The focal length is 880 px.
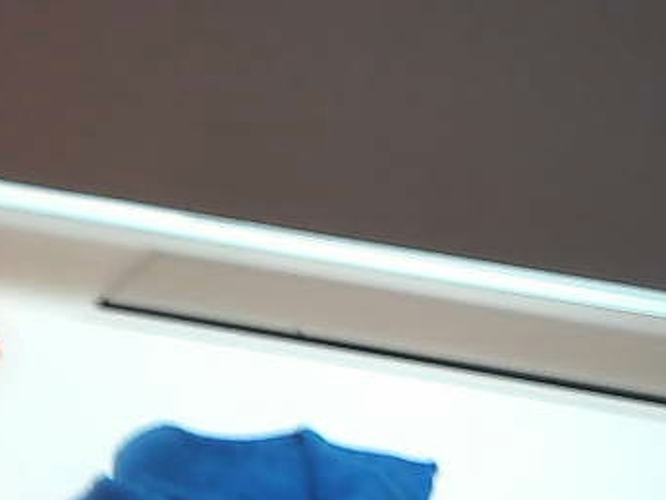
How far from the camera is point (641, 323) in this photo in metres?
0.59

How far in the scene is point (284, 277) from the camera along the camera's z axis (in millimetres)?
617

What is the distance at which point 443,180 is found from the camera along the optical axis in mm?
605

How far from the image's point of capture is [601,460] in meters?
0.43

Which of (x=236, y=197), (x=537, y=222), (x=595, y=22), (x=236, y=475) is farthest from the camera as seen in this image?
(x=236, y=197)

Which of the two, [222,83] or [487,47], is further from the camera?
[222,83]

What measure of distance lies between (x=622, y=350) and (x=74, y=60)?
415 mm

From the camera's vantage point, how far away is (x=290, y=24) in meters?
0.59

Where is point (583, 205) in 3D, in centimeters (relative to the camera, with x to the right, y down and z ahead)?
(17.1, -3.1, 59.0)

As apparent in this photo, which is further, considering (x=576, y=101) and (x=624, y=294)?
(x=624, y=294)

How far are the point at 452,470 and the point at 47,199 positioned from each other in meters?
0.40

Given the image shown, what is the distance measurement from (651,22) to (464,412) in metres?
0.27

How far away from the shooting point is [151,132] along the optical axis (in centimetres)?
63.7

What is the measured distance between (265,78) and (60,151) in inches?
6.37

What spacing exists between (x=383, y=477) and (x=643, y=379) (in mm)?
224

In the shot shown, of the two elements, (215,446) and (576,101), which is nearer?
(215,446)

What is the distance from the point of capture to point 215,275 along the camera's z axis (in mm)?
607

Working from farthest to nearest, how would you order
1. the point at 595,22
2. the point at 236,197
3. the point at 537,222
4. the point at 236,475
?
the point at 236,197 > the point at 537,222 > the point at 595,22 > the point at 236,475

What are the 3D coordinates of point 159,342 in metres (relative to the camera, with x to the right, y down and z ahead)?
(-0.098, 0.053, 0.511)

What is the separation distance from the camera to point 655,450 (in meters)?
0.44

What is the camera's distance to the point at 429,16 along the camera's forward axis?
1.863ft

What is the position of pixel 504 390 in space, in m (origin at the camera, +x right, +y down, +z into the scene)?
(0.098, 0.081, 0.492)

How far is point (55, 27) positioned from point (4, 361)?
252 mm
